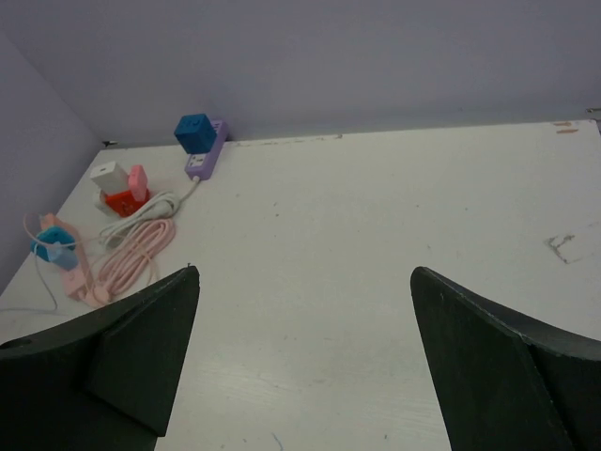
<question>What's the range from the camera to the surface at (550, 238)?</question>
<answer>0.524 m.</answer>
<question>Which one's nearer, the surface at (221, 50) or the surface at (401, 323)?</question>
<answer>The surface at (401, 323).</answer>
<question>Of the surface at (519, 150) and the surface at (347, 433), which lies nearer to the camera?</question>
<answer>The surface at (347, 433).</answer>
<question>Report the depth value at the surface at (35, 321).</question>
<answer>0.683 m.</answer>
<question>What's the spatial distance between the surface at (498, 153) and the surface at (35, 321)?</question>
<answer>0.894 m.</answer>
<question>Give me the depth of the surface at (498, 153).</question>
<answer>0.632 m.</answer>
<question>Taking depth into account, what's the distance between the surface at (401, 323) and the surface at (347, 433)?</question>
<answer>0.157 m.</answer>
